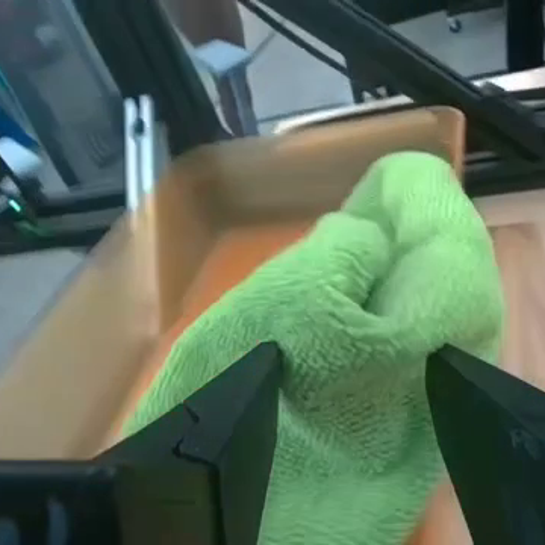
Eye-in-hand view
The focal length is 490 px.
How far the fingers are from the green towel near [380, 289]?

2.0 centimetres

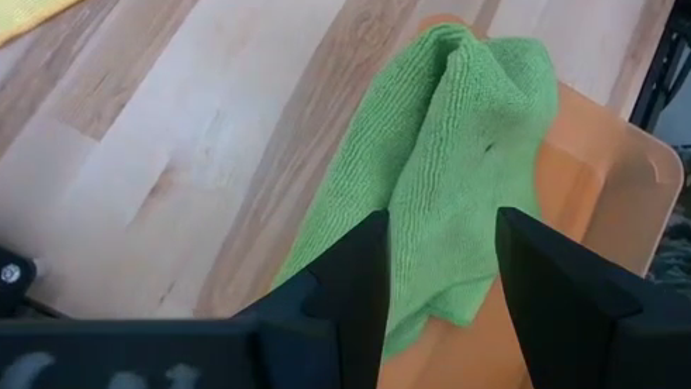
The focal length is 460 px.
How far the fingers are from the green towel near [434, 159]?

8.9 centimetres

